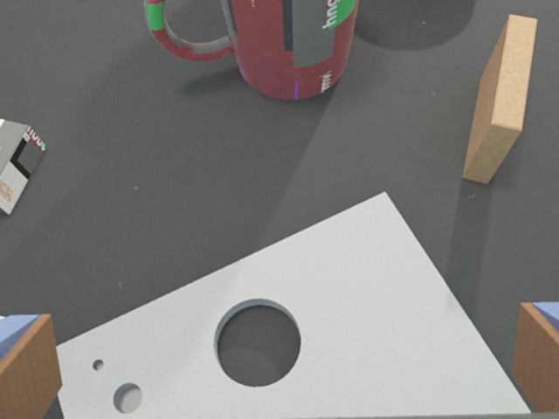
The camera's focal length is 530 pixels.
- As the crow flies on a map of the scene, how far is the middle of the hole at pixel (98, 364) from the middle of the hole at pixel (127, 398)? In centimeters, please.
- 2.1 cm
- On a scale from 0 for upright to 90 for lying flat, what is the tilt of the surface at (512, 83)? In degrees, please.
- 90°
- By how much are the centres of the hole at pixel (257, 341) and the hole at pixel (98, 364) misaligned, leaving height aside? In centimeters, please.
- 7.4 cm
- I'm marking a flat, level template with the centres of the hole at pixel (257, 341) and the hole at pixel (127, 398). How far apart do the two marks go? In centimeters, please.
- 6.3 cm
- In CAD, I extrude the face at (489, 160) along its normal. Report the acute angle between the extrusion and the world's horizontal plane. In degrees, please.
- 0°
